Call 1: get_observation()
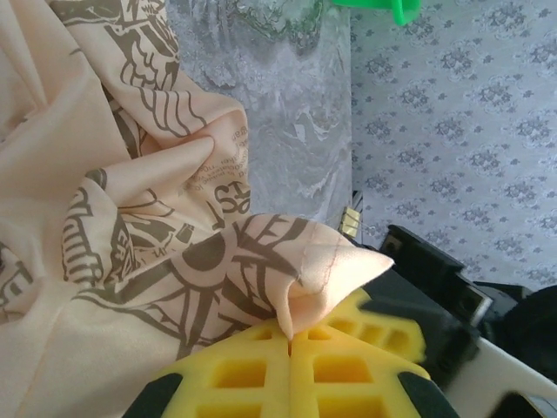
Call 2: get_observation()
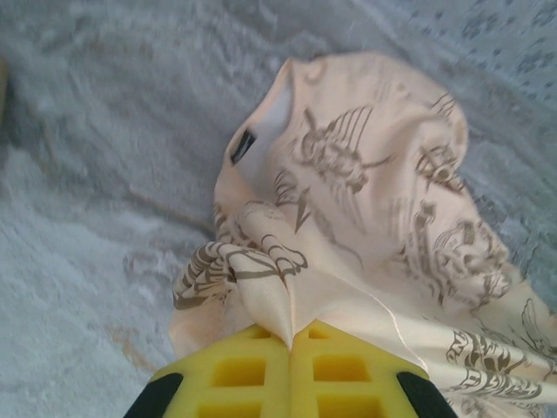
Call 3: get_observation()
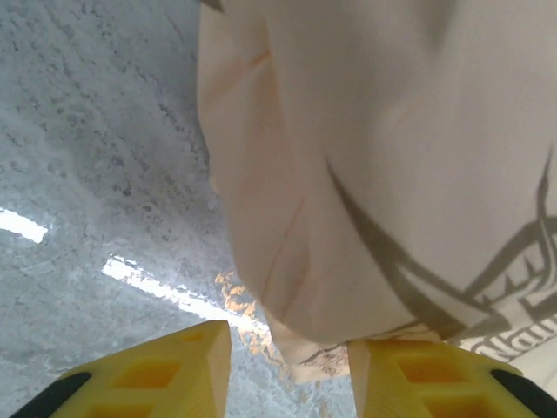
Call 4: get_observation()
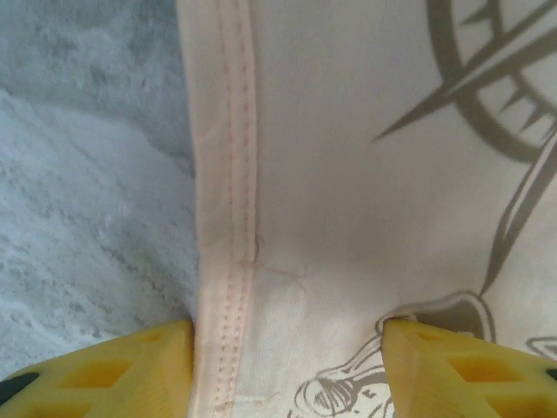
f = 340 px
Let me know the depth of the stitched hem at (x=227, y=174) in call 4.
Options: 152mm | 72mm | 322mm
72mm
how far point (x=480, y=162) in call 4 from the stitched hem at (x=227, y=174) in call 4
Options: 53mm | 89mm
53mm
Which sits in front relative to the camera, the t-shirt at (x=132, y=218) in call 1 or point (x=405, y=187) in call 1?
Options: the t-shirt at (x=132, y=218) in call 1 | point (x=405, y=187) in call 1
the t-shirt at (x=132, y=218) in call 1
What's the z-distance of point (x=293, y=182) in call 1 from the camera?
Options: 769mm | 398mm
398mm
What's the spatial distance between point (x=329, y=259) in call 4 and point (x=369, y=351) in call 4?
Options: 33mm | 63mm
33mm
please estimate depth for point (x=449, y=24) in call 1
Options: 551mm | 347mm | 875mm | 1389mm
551mm
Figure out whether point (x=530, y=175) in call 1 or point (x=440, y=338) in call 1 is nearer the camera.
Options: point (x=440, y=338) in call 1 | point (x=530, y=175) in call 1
point (x=440, y=338) in call 1
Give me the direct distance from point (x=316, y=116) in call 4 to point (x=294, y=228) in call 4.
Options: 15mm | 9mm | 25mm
25mm
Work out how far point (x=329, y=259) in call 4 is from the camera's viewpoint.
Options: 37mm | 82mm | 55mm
82mm
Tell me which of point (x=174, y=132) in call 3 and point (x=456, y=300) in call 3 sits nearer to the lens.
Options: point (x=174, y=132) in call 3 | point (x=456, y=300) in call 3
point (x=456, y=300) in call 3
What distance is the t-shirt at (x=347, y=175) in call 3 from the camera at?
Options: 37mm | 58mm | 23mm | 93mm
58mm
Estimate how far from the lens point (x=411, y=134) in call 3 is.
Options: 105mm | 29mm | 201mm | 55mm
55mm
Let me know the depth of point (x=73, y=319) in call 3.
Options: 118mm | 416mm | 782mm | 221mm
118mm
